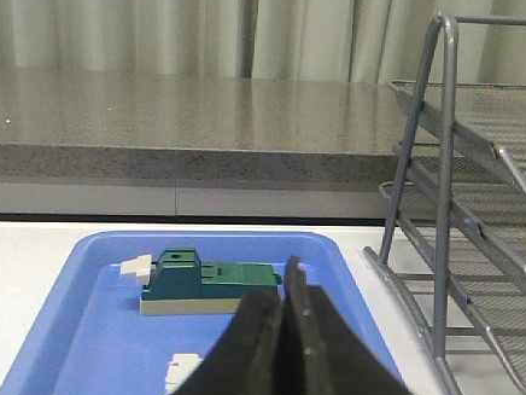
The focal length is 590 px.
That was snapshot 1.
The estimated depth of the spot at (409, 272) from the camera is 0.616 m.
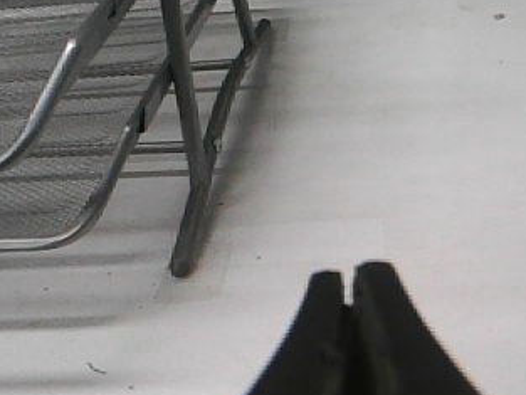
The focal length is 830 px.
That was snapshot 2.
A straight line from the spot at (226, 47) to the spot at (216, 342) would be 0.279 m long.
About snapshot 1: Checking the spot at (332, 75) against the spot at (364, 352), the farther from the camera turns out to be the spot at (332, 75).
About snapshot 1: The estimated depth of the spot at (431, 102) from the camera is 0.505 m.
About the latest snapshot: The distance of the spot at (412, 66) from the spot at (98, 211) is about 0.260 m.
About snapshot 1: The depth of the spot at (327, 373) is 0.083 m.
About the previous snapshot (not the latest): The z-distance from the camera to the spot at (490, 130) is 0.583 m.
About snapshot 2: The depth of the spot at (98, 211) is 0.372 m.
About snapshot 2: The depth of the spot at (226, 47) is 0.593 m.
